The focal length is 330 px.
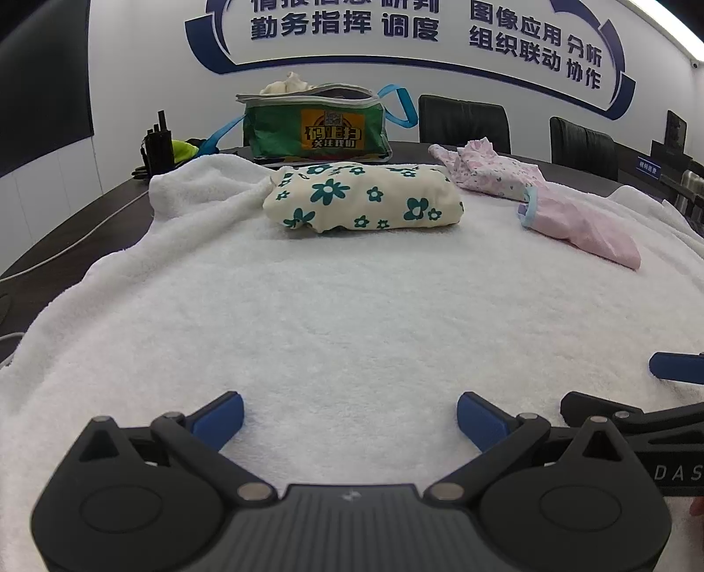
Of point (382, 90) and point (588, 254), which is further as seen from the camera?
point (382, 90)

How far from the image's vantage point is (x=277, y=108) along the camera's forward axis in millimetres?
520

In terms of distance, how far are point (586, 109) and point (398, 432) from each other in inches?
134.71

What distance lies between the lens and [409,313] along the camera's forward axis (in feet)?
0.704

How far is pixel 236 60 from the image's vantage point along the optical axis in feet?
5.871

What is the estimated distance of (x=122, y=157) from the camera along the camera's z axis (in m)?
1.817

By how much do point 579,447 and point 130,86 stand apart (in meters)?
2.969

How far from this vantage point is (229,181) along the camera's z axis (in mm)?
369

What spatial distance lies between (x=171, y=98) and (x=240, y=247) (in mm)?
2697

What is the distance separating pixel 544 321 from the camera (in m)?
0.209

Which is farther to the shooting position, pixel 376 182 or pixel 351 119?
pixel 351 119

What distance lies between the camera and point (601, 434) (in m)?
0.071

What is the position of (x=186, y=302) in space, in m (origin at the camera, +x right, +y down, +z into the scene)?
(-0.123, -0.012, 0.223)

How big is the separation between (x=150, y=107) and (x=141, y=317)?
2.840 metres

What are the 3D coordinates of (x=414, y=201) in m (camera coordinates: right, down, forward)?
(0.060, -0.113, 0.295)

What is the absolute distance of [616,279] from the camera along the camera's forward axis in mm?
263

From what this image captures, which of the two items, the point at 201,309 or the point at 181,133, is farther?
the point at 181,133

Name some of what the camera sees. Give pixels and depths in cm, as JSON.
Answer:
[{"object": "white towel", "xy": [352, 317], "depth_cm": 21.1}, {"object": "folded flower cloth", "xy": [362, 198], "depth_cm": 28.8}, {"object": "green bag", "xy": [315, 128], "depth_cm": 55.1}]
